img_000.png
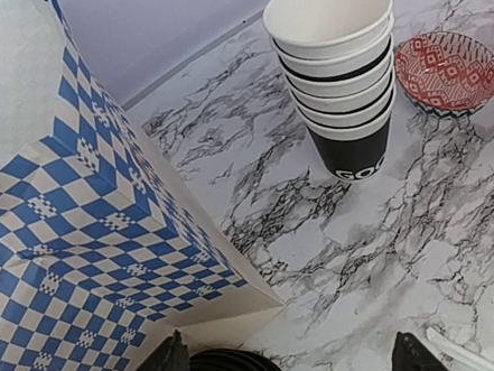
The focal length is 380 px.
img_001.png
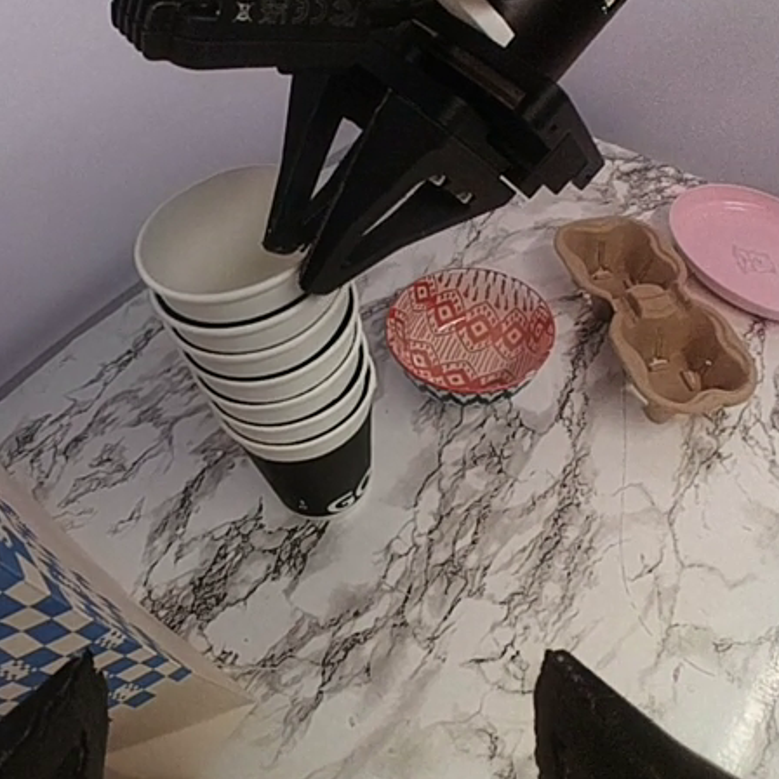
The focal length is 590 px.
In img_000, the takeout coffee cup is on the right.
